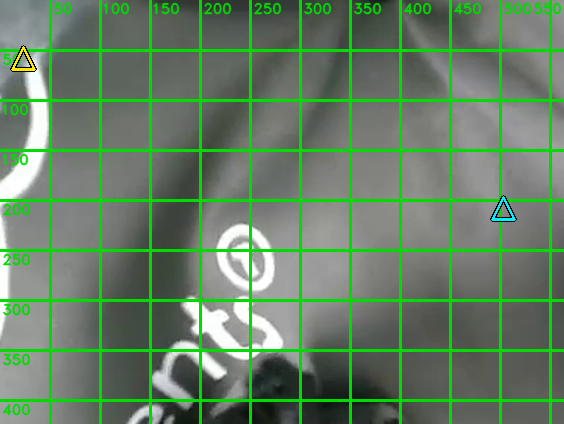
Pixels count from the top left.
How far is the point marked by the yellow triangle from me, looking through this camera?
By my estimate, the point marked by the yellow triangle is 12.8 cm from the camera.
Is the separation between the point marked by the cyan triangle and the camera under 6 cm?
No
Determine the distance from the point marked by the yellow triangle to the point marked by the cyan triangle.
The estimated distance from the point marked by the cyan triangle to the point marked by the yellow triangle is 9.2 cm.
